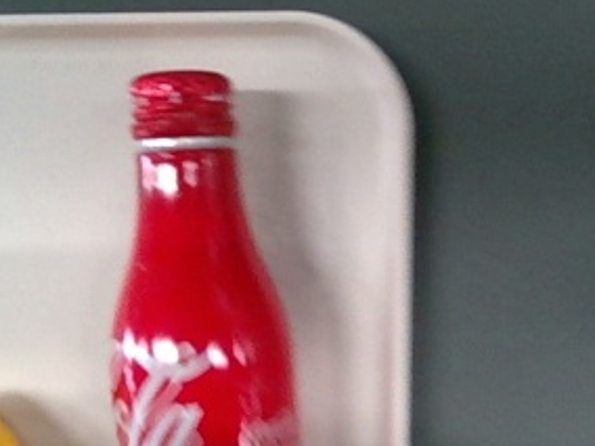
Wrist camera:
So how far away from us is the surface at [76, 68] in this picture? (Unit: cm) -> Approximately 26.6 cm.
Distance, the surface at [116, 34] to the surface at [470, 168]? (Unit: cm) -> Approximately 11.9 cm.
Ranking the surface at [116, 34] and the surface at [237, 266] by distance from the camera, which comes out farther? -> The surface at [116, 34].
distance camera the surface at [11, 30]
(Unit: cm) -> Approximately 26.8 cm.
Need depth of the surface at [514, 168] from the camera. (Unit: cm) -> Approximately 25.1 cm.
